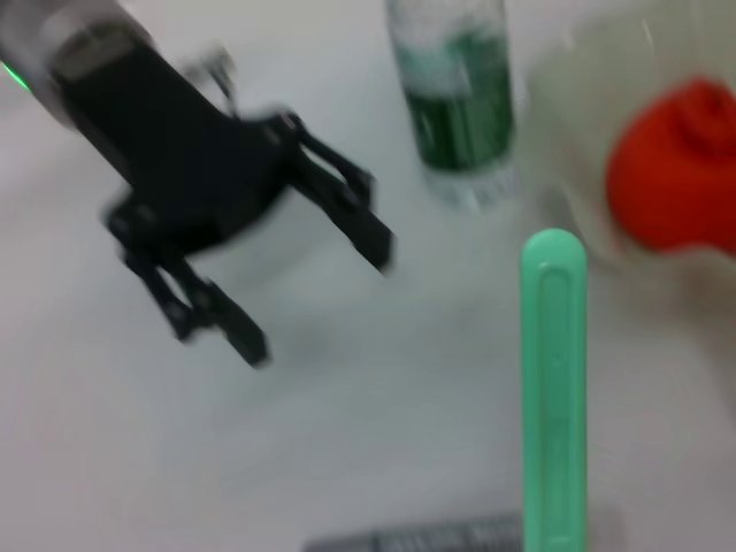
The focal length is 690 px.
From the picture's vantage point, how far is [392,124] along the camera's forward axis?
47.4 cm

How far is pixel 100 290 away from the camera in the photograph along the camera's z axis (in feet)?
1.428

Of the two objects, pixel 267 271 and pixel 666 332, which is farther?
pixel 267 271

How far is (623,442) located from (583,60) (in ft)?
0.717

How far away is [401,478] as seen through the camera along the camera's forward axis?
12.34 inches

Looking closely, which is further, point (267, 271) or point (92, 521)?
point (267, 271)

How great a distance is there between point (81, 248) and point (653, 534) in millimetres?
377

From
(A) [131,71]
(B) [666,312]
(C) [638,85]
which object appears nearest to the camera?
(A) [131,71]

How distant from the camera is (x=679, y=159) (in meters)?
0.325

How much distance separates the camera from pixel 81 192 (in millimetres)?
503

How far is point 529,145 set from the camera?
1.196 ft

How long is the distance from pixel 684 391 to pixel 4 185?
1.592 feet

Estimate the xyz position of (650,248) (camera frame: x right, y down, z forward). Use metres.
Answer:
(0.140, -0.015, 0.357)

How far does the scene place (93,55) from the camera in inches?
11.66

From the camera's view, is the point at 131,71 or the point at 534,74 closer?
the point at 131,71

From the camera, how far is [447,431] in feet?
1.060

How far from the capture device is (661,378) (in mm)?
317

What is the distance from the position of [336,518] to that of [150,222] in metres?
0.151

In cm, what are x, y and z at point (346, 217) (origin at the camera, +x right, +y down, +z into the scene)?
(-1.2, -2.4, 27.7)

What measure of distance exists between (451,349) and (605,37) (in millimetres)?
204

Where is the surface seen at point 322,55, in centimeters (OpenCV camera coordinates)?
(-4.1, -17.2, 54.4)

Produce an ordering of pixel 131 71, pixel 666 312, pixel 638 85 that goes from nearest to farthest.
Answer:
pixel 131 71 → pixel 666 312 → pixel 638 85

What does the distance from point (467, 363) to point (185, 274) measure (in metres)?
0.148
